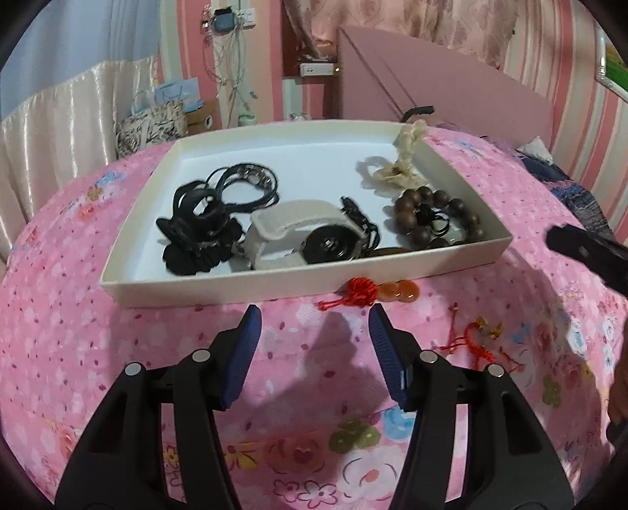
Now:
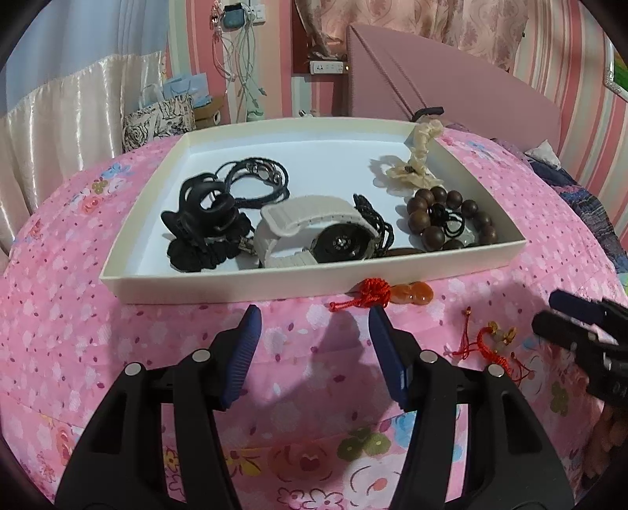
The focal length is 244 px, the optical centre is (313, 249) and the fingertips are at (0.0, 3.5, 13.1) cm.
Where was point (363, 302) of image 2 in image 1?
[350, 300]
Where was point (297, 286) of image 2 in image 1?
[287, 286]
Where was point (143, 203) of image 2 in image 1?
[138, 210]
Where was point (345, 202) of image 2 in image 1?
[332, 205]
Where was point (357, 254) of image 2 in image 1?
[344, 254]
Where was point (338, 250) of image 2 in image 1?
[326, 252]
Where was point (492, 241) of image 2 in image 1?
[479, 239]
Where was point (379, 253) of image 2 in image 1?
[366, 253]
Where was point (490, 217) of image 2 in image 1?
[477, 215]
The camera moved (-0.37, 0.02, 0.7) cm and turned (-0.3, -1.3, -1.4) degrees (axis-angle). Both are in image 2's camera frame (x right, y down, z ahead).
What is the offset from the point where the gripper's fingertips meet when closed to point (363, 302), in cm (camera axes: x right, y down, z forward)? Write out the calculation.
Match in image 1: (350, 300)
Lens distortion: small
Without the rotation = (350, 300) rotated by (0.3, 1.3, 1.4) degrees = (354, 300)
Parallax in x = 354 − 363 = -9 px, too small to triangulate
Estimated depth ≈ 14.1 cm
Right of the camera = (x − centre x) × depth ÷ focal length = (363 − 313) × 14.1 ÷ 244 = 2.9 cm
Down from the camera = (y − centre y) × depth ÷ focal length = (302 − 249) × 14.1 ÷ 244 = 3.1 cm
From the fingertips = (right, down, depth) − fingertips = (2.9, 3.1, 14.1) − (0.0, 3.5, 13.1) = (2.9, -0.4, 1.0) cm
Between the fingers? maybe
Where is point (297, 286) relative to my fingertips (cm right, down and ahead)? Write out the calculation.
Match in image 1: (287, 286)
Lens distortion: small
Without the rotation = (287, 286) rotated by (0.3, 1.3, 1.4) degrees = (292, 284)
Parallax in x = 292 − 297 = -5 px, too small to triangulate
Estimated depth ≈ 13.6 cm
Right of the camera = (x − centre x) × depth ÷ focal length = (297 − 313) × 13.6 ÷ 244 = -0.9 cm
Down from the camera = (y − centre y) × depth ÷ focal length = (286 − 249) × 13.6 ÷ 244 = 2.1 cm
From the fingertips = (right, down, depth) − fingertips = (-0.9, 2.1, 13.6) − (0.0, 3.5, 13.1) = (-0.9, -1.4, 0.5) cm
Between the fingers? maybe
